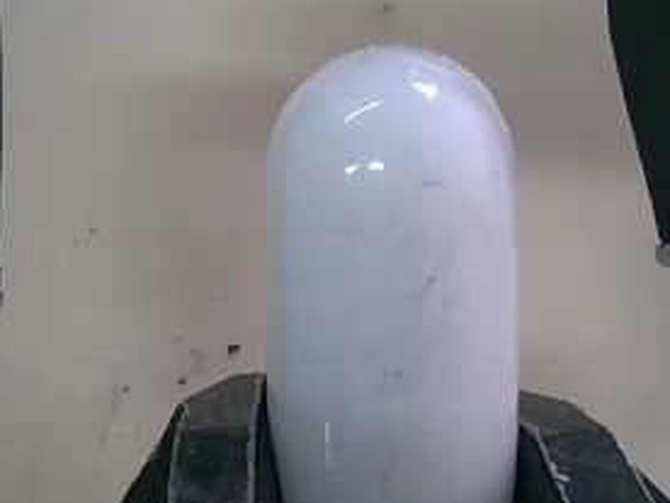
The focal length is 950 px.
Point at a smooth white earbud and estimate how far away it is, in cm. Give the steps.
Position in the image: (389, 154)
Edges: (268, 358), (518, 358)
Span in pixels = 518 - 268 = 250 px
True span ≈ 2.0 cm
Depth = focal length · true span / span in pixels = 950 · 2.0 / 250 = 7.6 cm
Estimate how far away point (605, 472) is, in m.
0.074
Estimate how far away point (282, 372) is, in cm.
7.6
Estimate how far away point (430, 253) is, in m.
0.071
